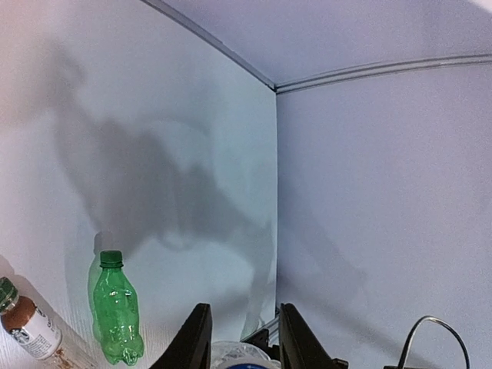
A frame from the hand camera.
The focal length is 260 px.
1. Suppose a grasp at the current spot misses the labelled bottle near (44, 338). Seen from the camera, which side of the labelled bottle near (44, 338) did the empty grasp land on, left or right?
Right.
2. Suppose someone nudged the labelled bottle near (44, 338) farther from the gripper. In the camera's view, would it shift right or left?
Left.
3. If this photo were rotated 180 degrees, which would then sit nearer the top edge, the labelled bottle near (44, 338) or the small dark green plastic cap near (111, 257)?
The labelled bottle.
4. To make the green bottle near (115, 296) as far from the camera as the labelled bottle near (44, 338), which way would the green bottle near (115, 296) need to move, away from the camera or toward the camera?
Toward the camera.
5. Could the gripper sweep through the whole right half of the photo and hit the green bottle near (115, 296)?
No.
6. Dragging both straight at the camera, does the green bottle near (115, 296) reach it before the labelled bottle near (44, 338)?
No.
